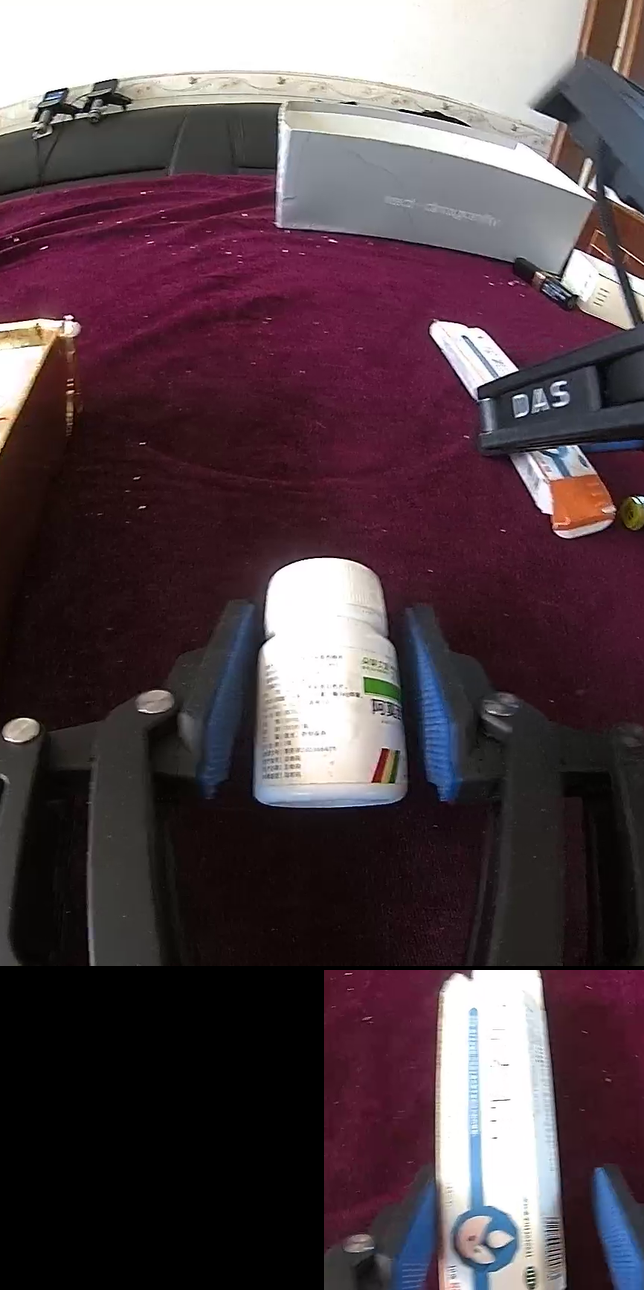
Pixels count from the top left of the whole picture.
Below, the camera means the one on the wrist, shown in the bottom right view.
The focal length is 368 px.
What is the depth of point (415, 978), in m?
0.160
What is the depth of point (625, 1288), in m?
0.077
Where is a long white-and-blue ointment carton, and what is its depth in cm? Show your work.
Pixel: (496, 1144)
Endpoints: (434, 1159), (558, 1155)
Apparent span = √((558 - 434)² + (1159 - 1155)²) = 124 px
Physical span ≈ 3.8 cm
Distance = focal length · physical span / apparent span = 368 · 3.8 / 124 = 11.3 cm
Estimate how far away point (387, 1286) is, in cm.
6.6
